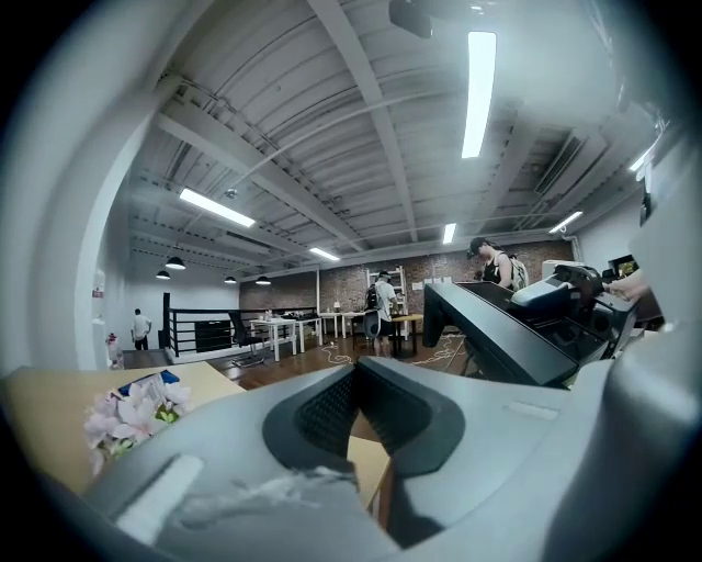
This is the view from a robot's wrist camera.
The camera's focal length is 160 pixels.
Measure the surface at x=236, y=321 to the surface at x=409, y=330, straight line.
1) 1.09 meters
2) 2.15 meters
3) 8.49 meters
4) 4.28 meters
4

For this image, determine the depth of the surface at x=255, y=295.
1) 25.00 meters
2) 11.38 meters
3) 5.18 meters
3

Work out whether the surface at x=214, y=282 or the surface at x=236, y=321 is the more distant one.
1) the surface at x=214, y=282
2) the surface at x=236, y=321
1

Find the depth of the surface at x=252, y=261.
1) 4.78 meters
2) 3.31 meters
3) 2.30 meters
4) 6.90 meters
1

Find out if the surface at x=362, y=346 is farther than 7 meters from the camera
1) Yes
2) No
2

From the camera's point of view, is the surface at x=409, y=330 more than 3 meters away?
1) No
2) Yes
2

